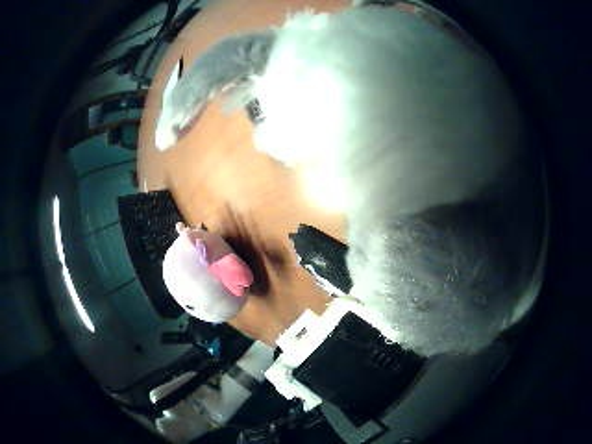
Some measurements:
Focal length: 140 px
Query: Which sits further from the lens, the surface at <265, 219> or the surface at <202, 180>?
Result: the surface at <202, 180>
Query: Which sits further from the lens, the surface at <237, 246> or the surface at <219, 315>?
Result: the surface at <237, 246>
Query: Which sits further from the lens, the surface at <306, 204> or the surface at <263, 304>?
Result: the surface at <263, 304>
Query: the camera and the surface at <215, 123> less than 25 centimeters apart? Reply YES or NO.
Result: YES
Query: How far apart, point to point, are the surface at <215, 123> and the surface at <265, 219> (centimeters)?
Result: 12.5 centimeters
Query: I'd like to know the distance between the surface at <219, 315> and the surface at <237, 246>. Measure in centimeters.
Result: 8.3 centimeters
